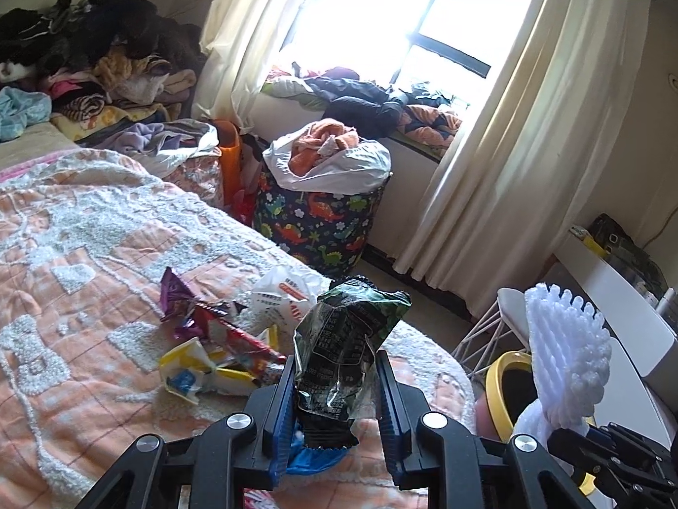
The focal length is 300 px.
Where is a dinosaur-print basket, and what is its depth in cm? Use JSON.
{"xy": [323, 228], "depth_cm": 114.7}
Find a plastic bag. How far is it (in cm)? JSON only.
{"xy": [284, 293], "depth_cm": 28.7}
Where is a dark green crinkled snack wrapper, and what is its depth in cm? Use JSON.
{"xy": [339, 337], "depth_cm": 11.2}
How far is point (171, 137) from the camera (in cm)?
100.1
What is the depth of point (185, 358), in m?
0.195
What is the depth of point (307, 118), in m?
1.404
